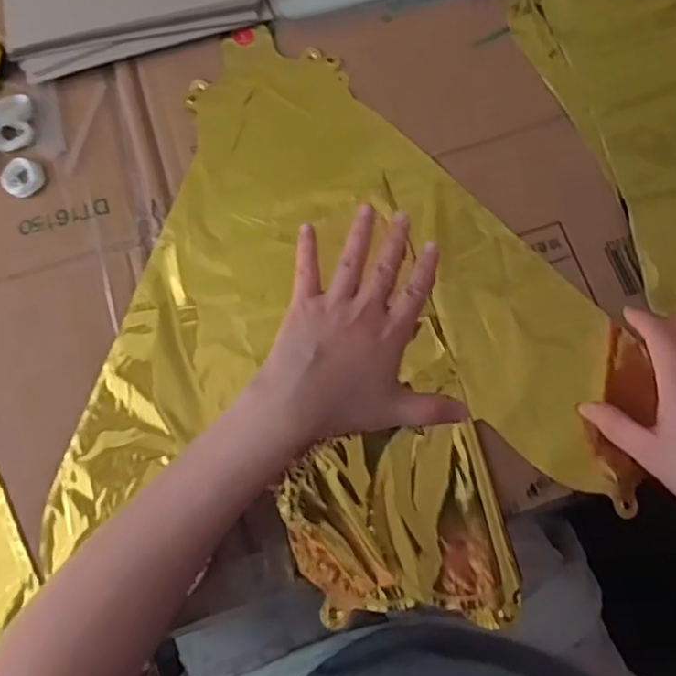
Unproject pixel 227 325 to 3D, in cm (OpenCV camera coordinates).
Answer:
(-7.4, -1.0, 42.6)

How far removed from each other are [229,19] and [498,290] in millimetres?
296

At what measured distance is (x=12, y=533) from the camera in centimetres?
40.8

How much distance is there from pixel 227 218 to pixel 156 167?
69 millimetres

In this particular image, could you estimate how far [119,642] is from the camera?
334mm

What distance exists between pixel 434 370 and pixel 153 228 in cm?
21.9

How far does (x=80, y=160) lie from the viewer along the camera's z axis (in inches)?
17.97

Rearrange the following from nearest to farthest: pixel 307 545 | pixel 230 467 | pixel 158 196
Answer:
pixel 230 467 → pixel 307 545 → pixel 158 196

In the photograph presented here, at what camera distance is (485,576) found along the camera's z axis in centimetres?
40.3

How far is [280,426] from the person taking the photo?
1.154 ft

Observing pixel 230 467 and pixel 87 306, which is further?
pixel 87 306

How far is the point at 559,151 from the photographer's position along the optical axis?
0.45m

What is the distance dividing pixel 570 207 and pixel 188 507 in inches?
12.67

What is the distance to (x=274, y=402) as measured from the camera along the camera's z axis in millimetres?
355

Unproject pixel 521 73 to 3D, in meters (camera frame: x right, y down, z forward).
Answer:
(0.141, -0.203, 0.463)

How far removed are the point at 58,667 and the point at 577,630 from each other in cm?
39.9

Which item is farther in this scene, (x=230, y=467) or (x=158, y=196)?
(x=158, y=196)

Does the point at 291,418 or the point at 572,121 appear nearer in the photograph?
the point at 291,418

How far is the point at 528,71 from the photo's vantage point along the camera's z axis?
18.25 inches

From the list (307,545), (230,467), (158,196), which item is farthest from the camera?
(158,196)

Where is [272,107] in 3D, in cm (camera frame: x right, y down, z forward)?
(-5.0, -17.3, 45.9)

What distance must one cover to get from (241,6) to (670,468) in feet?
1.44

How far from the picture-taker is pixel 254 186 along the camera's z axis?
44.4cm
